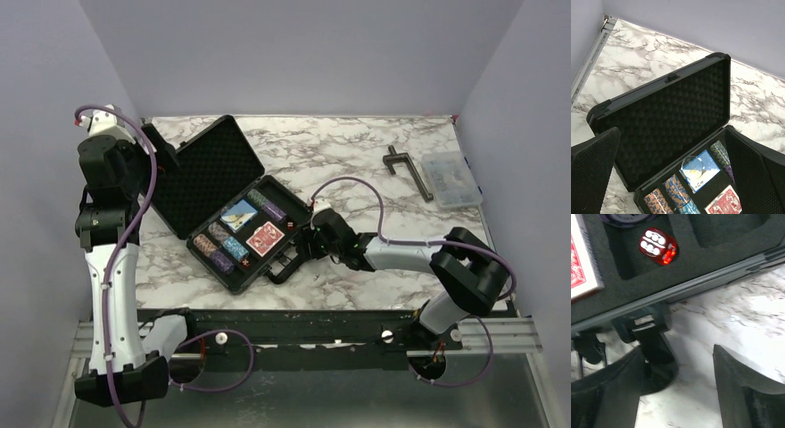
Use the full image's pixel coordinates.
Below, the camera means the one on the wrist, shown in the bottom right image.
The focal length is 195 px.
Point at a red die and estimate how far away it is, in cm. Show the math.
Pixel: (658, 246)
Edge pixels: (650, 257), (666, 233)
Size in the image = √((666 − 650)² + (257 − 233)²) = 29 px
Physical size ≈ 1.7 cm
Distance from the camera = focal length × physical size ÷ size in the image = 195 × 1.7 ÷ 29 = 11.4 cm
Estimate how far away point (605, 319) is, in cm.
12.7
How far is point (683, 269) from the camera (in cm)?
11.1
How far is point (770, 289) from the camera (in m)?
0.149
